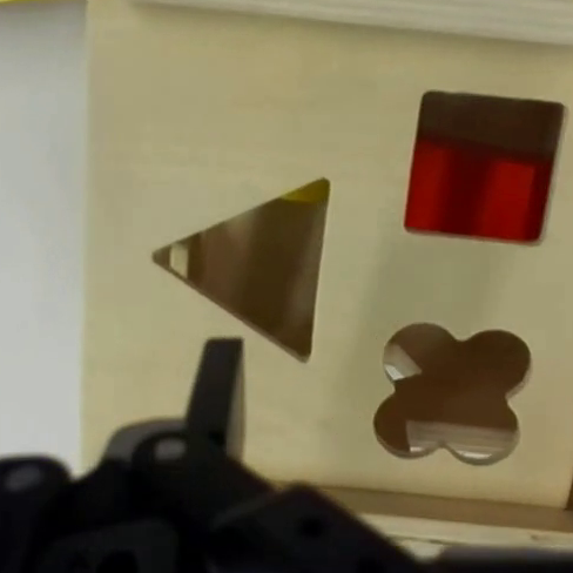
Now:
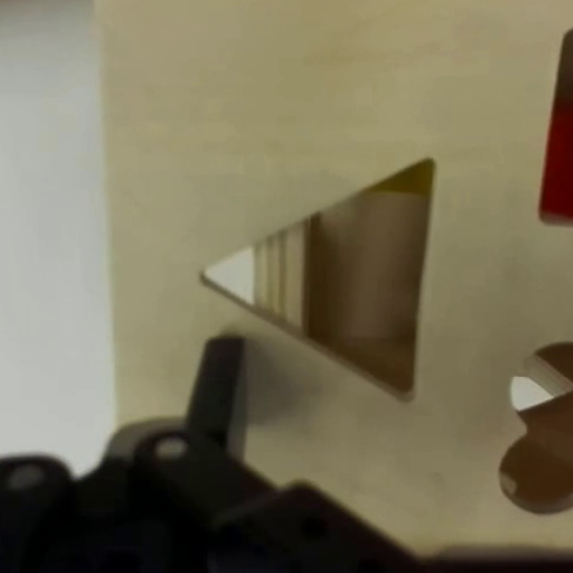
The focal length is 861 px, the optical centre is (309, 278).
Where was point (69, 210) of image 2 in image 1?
[11, 194]
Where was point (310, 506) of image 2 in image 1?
on the gripper
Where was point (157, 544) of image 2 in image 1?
on the gripper
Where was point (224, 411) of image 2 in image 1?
on the gripper
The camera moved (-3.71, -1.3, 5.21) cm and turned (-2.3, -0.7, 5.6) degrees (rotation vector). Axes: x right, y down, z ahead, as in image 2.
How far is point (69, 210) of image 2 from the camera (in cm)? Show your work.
Same point in image 1: (11, 194)
Lens distortion: small
Corrected for the turn = (11, 194) rotated by (2.3, 0.7, -5.6) degrees = (13, 188)
Shift in x = 13 - 69 = -56 px
Pixels from centre = 13 - 309 = -296 px
Depth = (focal length * move right - pixels from centre * move ahead) / shift = (861 * (-3.71) - (-296) * 5.21) / (-56) = (-3194.31 - (-1542.16)) / (-56) = -1652.15 / (-56) = 29.5 cm
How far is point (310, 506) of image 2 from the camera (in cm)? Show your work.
Same point in image 1: it moves with the camera, so can't triangulate
Depth ≈ 9.8 cm
